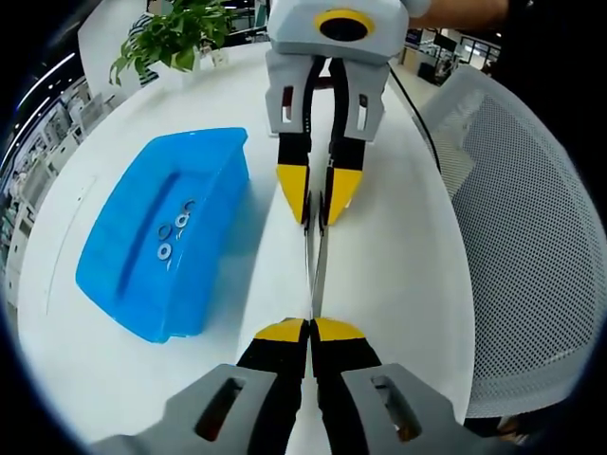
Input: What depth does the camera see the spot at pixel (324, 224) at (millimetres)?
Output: 156 mm from the camera.
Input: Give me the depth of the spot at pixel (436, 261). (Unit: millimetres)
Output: Approximately 146 mm.
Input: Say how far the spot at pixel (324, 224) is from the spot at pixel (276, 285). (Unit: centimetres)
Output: approx 5.9 cm
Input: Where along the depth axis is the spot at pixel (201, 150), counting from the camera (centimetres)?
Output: The camera is 16.5 cm from the spot at pixel (201, 150).
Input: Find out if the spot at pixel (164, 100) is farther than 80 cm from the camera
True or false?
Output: False
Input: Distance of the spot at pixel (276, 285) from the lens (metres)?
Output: Close to 0.136 m.
